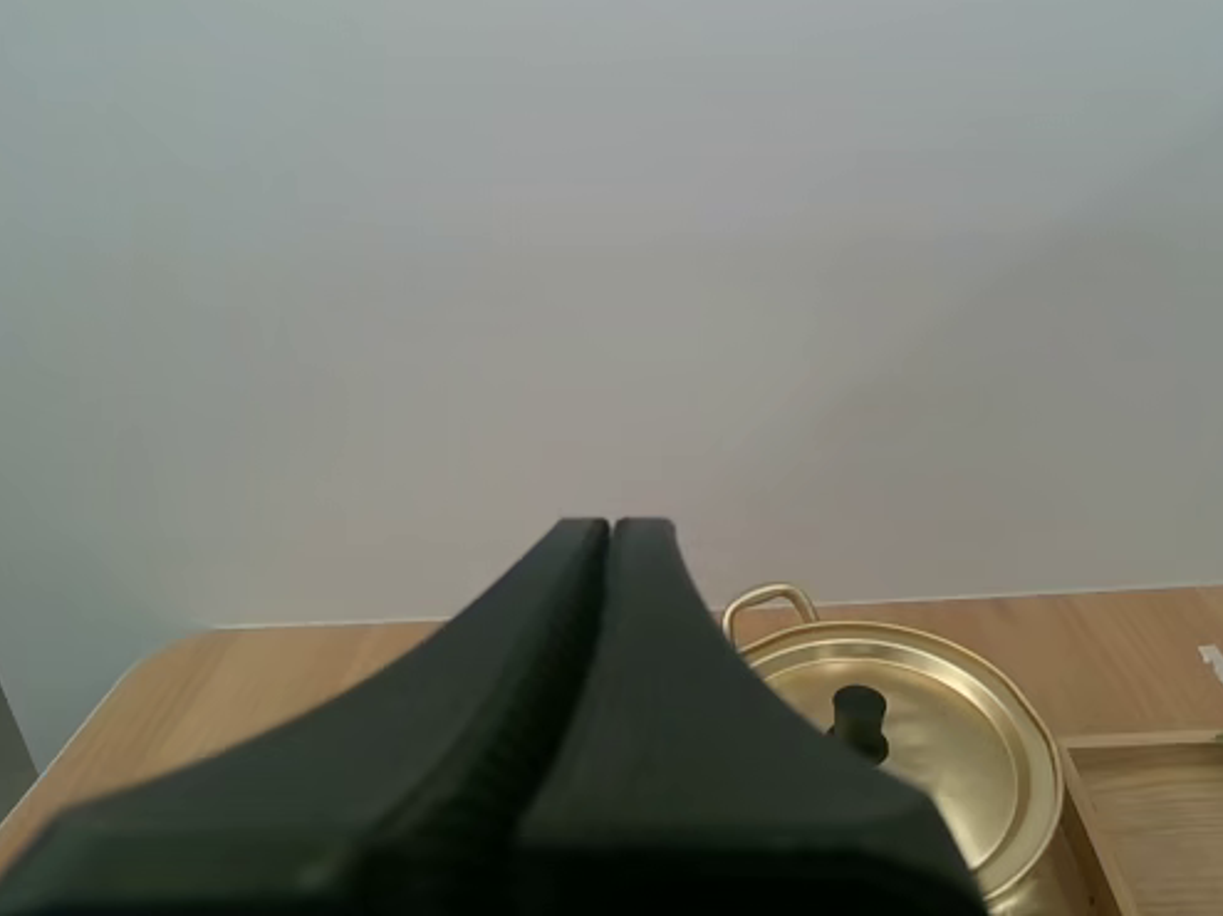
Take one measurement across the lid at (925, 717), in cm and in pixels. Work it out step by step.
Physical span ≈ 17.3 cm
Opposite edges: (792, 588), (1049, 838)
Span in pixels = √((1049 - 792)² + (838 - 588)²) = 359 px
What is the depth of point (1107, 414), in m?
0.589
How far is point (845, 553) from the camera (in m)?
0.621
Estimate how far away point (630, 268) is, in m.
0.547
